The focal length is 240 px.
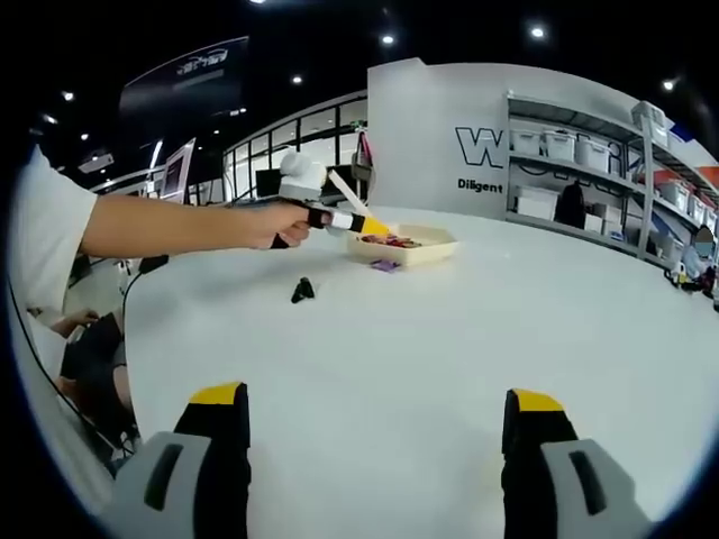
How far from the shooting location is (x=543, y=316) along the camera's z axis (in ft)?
0.747

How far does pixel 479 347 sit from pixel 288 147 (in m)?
4.804

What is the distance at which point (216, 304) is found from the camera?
0.261 meters

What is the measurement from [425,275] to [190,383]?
316 mm

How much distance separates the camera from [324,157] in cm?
358.7

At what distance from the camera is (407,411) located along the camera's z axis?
13.6 cm

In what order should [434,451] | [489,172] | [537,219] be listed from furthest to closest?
[489,172] → [537,219] → [434,451]

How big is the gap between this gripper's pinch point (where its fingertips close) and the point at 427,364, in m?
0.059

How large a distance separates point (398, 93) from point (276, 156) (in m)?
2.892

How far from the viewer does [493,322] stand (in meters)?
0.224

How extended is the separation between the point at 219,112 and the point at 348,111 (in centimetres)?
335.4

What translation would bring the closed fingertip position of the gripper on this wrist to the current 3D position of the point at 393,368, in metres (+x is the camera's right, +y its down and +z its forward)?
(0.005, 0.010, 0.045)

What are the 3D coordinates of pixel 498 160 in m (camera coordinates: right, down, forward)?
(1.351, -1.327, 2.040)

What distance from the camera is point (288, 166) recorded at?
28.6 centimetres

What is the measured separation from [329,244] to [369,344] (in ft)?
1.162

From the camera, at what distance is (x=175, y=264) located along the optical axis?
435mm

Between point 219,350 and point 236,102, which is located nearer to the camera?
point 219,350

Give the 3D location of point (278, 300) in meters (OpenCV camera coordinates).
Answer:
(-0.115, 0.021, 0.274)

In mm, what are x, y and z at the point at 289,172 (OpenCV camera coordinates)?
(-116, -155, 291)

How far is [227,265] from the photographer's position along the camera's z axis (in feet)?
1.326

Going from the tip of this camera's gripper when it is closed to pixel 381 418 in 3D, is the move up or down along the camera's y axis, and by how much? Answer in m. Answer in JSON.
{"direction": "down", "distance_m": 0.029}

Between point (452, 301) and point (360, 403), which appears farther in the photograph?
point (452, 301)

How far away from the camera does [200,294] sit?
28.6 centimetres

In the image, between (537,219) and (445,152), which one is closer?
(537,219)

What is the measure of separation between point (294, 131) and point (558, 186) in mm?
4292

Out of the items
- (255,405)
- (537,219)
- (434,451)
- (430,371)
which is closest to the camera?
(434,451)

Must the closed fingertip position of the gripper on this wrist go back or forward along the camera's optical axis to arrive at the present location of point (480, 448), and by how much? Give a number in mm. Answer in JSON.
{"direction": "back", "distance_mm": 25}
